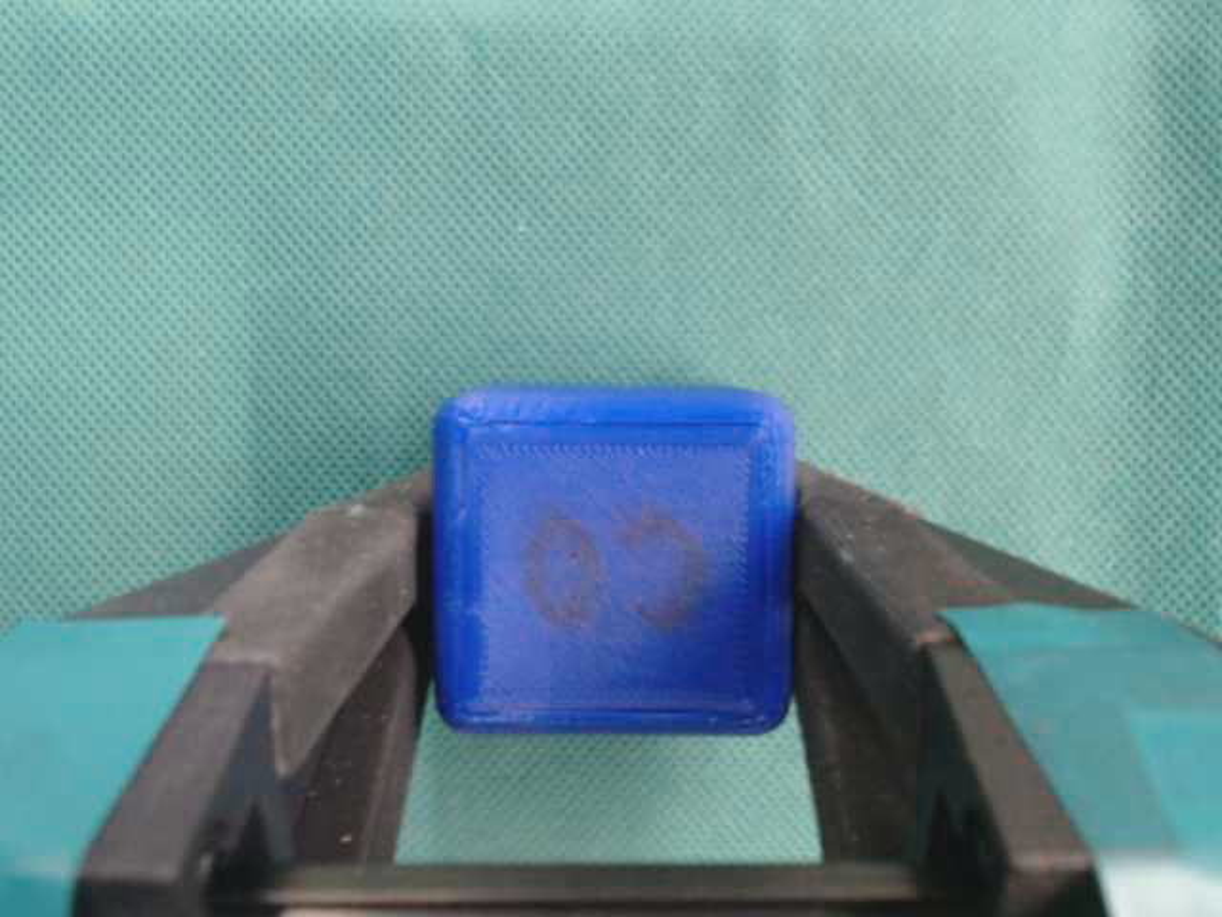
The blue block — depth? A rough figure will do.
5 inches
